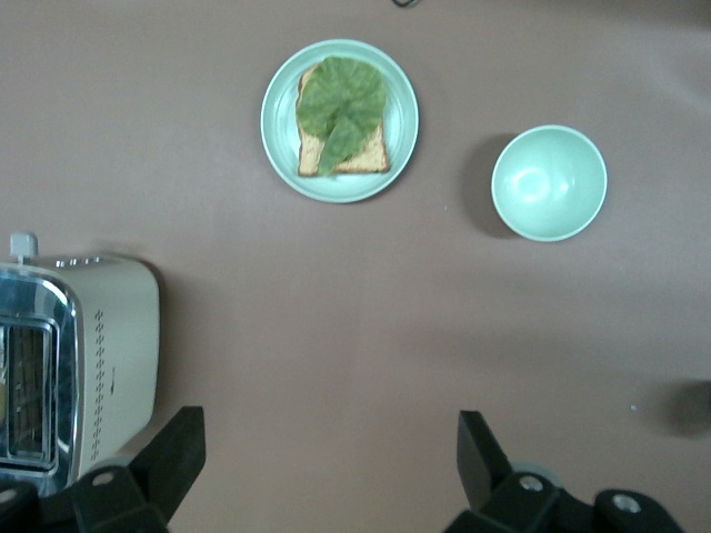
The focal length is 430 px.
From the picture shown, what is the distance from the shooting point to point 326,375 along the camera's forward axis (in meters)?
0.600

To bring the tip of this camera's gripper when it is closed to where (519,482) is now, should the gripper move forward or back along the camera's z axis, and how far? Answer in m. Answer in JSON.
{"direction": "back", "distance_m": 0.059}

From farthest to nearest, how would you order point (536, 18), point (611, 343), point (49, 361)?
point (611, 343) → point (536, 18) → point (49, 361)

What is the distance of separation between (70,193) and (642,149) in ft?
2.512

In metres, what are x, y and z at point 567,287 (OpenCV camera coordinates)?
(0.278, 0.021, 0.572)

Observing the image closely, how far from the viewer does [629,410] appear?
585 mm

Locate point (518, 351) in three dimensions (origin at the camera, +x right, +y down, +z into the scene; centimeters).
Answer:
(21.6, 10.9, 58.4)

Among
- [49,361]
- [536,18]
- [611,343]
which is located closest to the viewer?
[49,361]

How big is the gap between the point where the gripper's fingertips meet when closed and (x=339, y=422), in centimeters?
46.7

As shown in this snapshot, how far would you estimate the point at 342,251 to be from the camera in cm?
58.1

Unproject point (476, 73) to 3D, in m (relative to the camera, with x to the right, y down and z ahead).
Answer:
(0.150, -0.254, 0.549)

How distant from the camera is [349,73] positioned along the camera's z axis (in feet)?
1.739

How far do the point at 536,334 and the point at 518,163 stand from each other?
0.228 meters

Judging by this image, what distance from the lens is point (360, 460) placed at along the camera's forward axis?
2.000 ft

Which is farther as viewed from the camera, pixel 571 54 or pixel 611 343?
pixel 611 343

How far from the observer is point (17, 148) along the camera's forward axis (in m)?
0.584

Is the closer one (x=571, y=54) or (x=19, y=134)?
(x=571, y=54)

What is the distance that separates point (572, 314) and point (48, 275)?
61.5 cm

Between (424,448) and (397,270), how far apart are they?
254 millimetres

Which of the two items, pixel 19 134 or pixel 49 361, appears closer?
pixel 49 361

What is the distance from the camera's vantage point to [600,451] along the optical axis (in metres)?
0.593

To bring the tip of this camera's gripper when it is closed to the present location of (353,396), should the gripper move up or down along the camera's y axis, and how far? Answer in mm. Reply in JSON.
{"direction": "down", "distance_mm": 113}

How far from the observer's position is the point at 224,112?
22.39 inches

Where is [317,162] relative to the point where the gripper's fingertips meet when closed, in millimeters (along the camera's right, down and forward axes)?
(-43, -200, 381)

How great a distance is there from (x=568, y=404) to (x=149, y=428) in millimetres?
594

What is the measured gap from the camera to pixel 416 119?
21.10 inches

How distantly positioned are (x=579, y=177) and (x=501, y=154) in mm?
109
